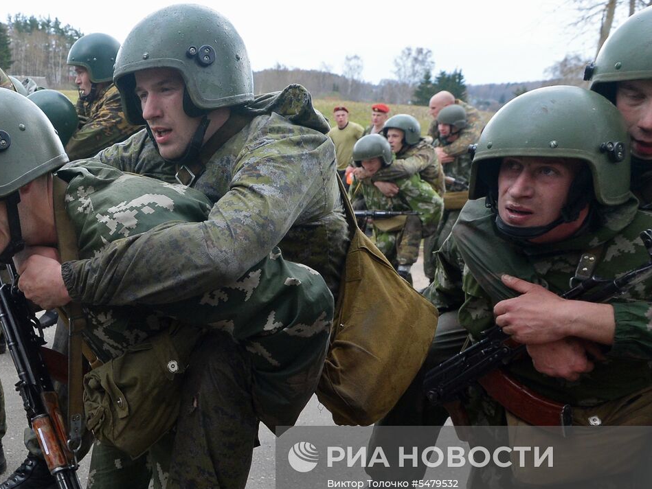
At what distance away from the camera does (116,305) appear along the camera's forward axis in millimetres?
1989

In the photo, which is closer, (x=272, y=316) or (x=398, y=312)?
(x=272, y=316)

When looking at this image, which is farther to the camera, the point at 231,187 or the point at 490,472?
the point at 490,472

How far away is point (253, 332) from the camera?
1.97m

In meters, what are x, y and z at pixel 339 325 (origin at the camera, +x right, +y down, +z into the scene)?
(0.04, 0.25, 2.35)

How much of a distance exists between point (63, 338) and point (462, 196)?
17.9ft

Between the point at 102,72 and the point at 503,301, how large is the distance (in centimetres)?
368

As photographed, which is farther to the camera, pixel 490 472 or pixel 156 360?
pixel 490 472

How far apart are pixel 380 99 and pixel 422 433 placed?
174 ft

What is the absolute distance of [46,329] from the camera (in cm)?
684

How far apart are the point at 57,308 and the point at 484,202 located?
1.37 metres

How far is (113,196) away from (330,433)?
3029 millimetres

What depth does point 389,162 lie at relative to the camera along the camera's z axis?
807 cm

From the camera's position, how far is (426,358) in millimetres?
2551

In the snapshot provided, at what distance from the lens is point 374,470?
9.48 feet

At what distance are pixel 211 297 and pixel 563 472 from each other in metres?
1.12

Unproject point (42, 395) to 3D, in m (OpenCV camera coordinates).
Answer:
(-0.99, 0.53, 2.55)

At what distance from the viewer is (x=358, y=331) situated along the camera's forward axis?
2.32 meters

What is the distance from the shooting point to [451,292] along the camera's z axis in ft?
8.77

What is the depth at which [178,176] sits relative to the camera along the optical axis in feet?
8.07

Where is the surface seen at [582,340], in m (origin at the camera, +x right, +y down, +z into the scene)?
(0.71, 0.27, 2.11)
